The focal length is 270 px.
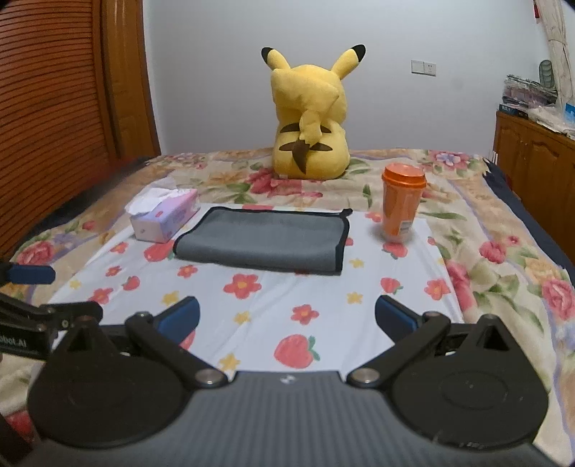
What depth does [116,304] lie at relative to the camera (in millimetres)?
357

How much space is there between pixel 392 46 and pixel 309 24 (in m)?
0.55

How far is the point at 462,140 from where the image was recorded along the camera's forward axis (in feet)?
4.88

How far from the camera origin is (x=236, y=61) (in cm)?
149.9

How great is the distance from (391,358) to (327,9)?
6.132 ft

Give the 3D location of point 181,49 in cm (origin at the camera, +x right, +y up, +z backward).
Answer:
(-79.0, 136.1, -147.1)

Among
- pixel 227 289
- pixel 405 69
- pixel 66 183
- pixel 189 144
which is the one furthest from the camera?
pixel 189 144

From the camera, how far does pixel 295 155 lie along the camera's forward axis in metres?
0.73

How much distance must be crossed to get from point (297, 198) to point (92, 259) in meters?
0.53

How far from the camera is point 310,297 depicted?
0.37 meters

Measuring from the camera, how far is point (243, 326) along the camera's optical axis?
33.2 cm

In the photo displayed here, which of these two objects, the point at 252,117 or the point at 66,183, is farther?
the point at 252,117

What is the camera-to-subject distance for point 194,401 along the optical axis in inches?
1.81

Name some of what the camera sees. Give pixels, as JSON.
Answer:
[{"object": "slatted door", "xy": [53, 107]}]

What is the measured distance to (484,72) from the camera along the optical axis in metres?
1.17

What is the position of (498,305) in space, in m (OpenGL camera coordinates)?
(0.343, -0.113, -0.325)

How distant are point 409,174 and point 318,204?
29.0cm

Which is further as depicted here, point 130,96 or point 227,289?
point 130,96
